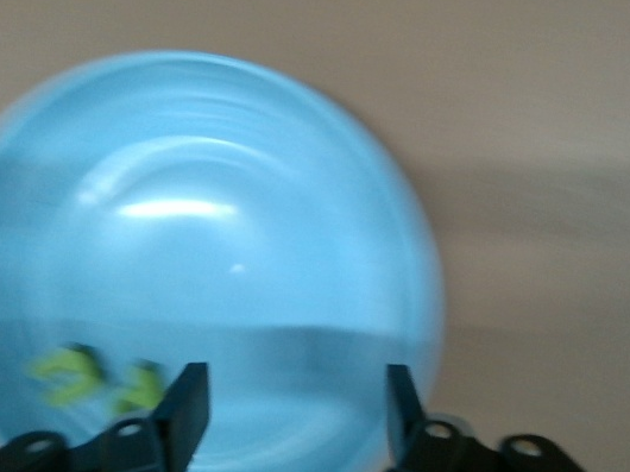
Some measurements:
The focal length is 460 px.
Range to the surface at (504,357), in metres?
Approx. 0.199 metres
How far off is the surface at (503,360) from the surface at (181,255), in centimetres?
Approx. 14.7 centimetres
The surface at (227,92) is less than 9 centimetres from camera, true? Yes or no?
No
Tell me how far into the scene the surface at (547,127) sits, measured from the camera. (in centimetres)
Approx. 18.7 centimetres
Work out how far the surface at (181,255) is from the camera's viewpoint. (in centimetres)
Approx. 20.0 centimetres
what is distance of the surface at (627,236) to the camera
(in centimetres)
Approx. 19.0 centimetres
